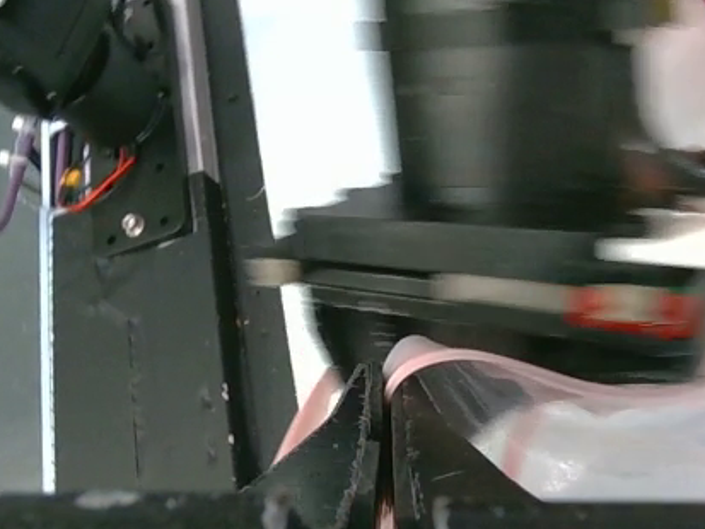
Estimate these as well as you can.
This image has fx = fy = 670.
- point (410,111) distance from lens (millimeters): 140
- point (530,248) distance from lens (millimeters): 123
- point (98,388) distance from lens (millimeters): 416
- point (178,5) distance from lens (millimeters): 508
